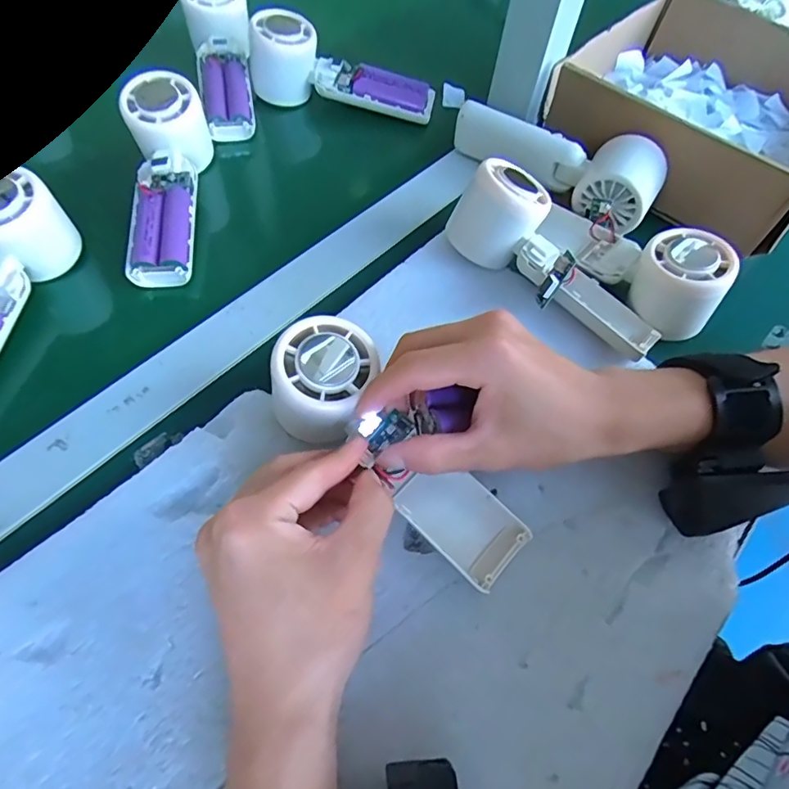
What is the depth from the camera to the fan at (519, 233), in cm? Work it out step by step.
Opposite edges: (454, 207), (660, 336)
Physical size across the view ≈ 16.5 cm
Apparent size = √((660 − 454)² + (336 − 207)²) = 243 px
Focal length ≈ 530 px
Distance from the camera = focal length × physical size / apparent size = 530 × 16.5 / 243 = 36.0 cm
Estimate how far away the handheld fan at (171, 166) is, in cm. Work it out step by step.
Opposite edges: (163, 70), (171, 287)
Physical size across the view ≈ 16.2 cm
Apparent size = √((171 − 163)² + (287 − 70)²) = 217 px
Distance from the camera = focal length × physical size / apparent size = 530 × 16.2 / 217 = 39.6 cm
